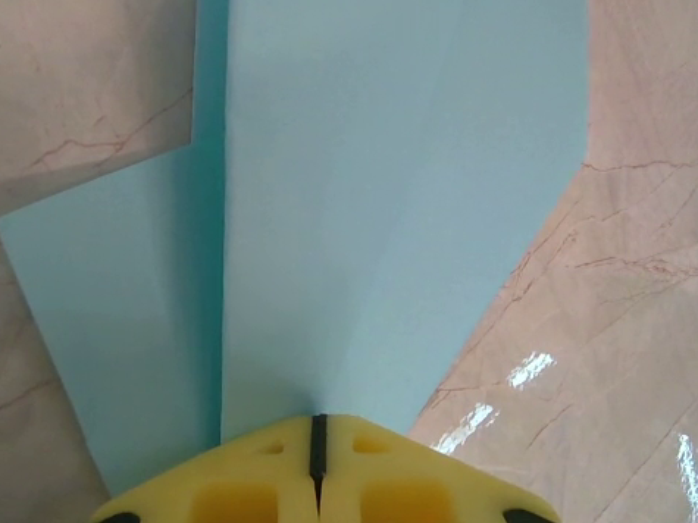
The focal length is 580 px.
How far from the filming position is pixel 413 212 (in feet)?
0.339

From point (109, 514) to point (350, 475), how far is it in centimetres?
2.8

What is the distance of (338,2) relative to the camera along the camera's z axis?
3.43 inches

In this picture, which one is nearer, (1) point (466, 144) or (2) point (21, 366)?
(2) point (21, 366)

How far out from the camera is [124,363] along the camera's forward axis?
75 millimetres

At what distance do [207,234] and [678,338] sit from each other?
0.156m

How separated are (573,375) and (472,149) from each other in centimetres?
6.7

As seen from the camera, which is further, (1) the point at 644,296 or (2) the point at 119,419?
(1) the point at 644,296

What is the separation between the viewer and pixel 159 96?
0.075 metres

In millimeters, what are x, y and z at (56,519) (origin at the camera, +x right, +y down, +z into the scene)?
(-38, 33, 73)

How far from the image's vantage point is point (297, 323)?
0.090m

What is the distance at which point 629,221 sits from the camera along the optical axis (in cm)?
15.4

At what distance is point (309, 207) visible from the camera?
0.089 m

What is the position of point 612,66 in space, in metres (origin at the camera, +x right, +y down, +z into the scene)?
(0.064, -0.048, 0.141)

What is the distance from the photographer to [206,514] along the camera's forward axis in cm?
7.0

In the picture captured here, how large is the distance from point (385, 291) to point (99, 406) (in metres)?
0.049
